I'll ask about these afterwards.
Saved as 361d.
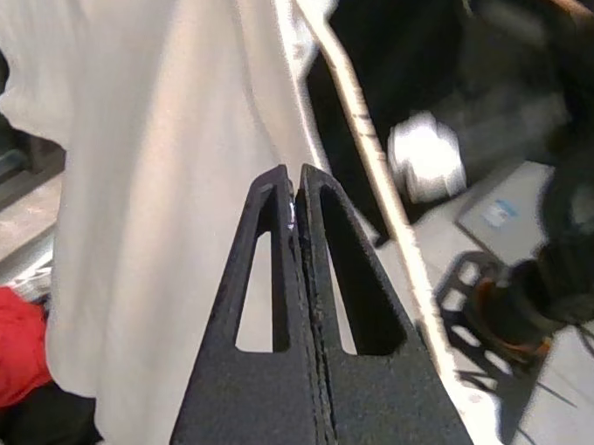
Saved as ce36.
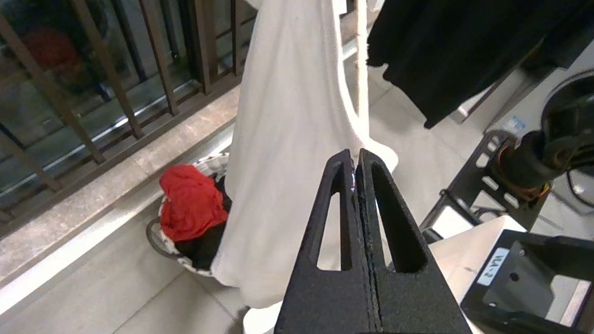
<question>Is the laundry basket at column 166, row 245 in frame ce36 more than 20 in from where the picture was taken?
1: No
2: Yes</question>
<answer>2: Yes</answer>
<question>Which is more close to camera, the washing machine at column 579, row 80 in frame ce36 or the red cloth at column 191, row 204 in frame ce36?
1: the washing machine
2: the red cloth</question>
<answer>2: the red cloth</answer>
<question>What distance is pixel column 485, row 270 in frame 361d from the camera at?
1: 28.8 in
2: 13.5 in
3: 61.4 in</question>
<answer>1: 28.8 in</answer>
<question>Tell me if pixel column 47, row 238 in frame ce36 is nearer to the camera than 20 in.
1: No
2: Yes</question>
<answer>1: No</answer>
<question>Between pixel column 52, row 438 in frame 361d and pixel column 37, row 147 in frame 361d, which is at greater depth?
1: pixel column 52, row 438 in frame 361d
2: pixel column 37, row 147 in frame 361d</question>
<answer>2: pixel column 37, row 147 in frame 361d</answer>
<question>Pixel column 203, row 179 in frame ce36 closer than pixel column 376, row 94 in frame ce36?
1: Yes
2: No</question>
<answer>1: Yes</answer>
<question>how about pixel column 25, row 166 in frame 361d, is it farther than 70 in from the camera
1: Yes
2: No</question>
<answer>2: No</answer>
